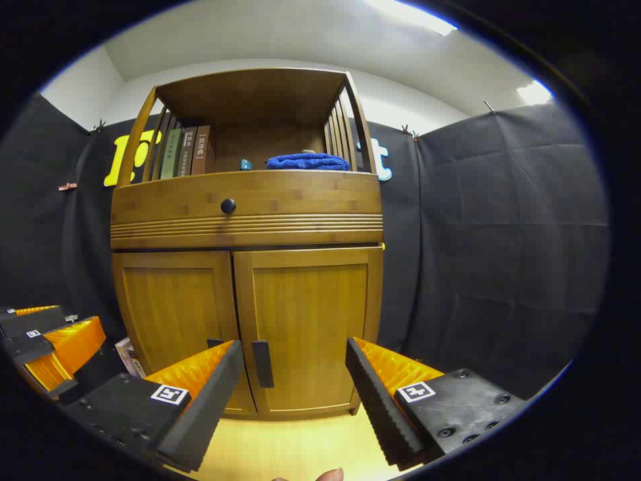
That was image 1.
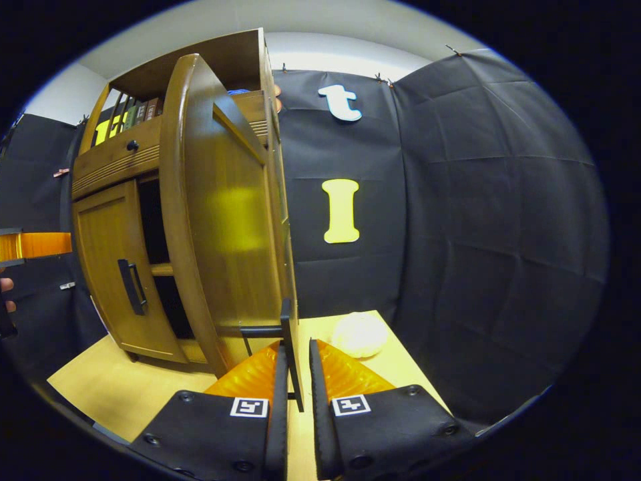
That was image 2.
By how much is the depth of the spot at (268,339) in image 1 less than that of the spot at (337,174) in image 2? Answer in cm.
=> 60.2 cm
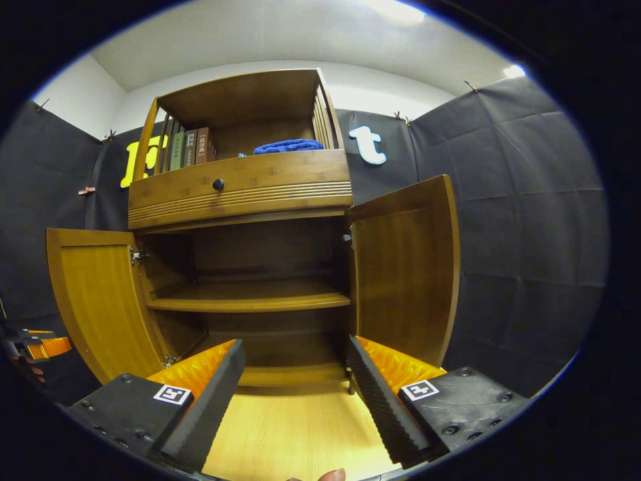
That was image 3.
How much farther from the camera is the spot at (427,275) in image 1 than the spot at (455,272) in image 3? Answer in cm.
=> 94.0 cm
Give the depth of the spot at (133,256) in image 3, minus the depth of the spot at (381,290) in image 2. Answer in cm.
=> -75.5 cm
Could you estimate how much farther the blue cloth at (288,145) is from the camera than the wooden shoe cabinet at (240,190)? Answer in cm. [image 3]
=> 10.7 cm
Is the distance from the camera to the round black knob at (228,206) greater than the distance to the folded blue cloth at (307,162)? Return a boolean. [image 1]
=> false
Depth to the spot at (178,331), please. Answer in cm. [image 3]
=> 53.1 cm
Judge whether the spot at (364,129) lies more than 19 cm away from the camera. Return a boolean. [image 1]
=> true
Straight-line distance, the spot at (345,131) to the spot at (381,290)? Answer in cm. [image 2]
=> 96.4 cm
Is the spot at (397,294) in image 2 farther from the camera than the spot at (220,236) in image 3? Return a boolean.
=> true
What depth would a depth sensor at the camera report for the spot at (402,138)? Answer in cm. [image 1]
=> 117.4 cm
